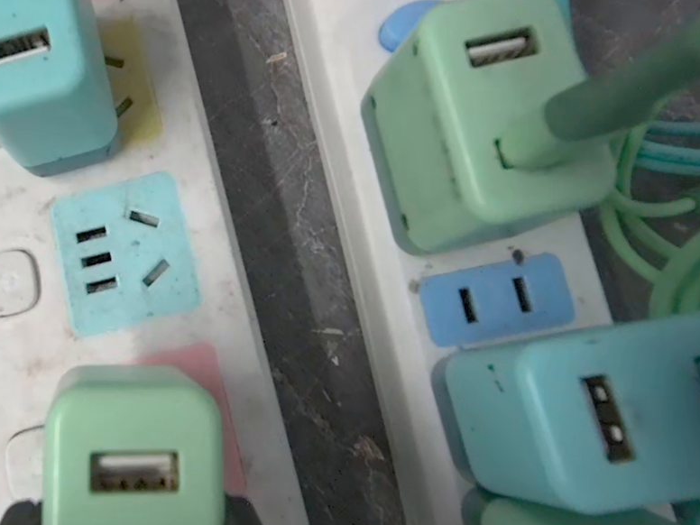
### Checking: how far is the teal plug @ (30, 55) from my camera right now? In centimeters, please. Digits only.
10.1

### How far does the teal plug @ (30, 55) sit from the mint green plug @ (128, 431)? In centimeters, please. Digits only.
6.9

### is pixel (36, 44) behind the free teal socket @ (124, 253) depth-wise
No

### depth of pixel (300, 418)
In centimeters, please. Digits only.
18.3

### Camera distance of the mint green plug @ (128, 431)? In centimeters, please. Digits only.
8.2

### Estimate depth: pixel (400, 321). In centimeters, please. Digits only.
16.3

